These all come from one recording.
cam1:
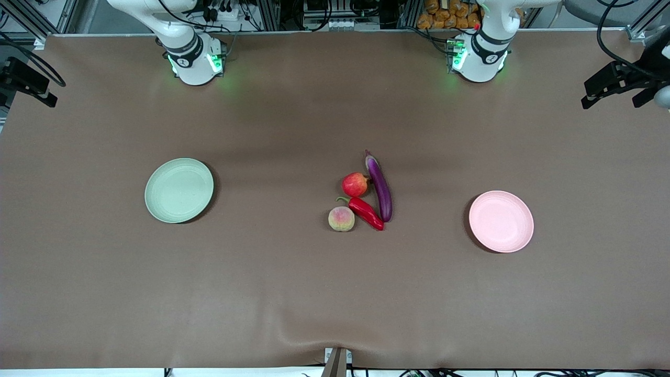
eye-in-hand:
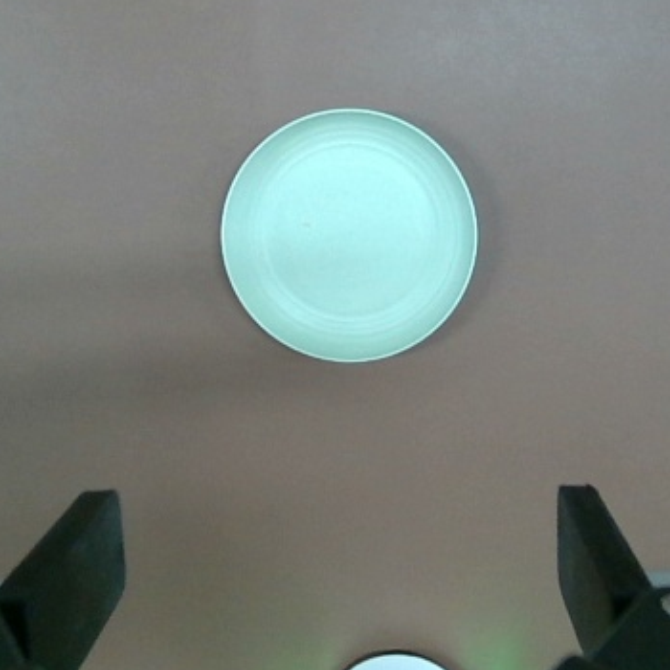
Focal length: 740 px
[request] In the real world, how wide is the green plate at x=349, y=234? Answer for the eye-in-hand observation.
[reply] Approx. 0.225 meters
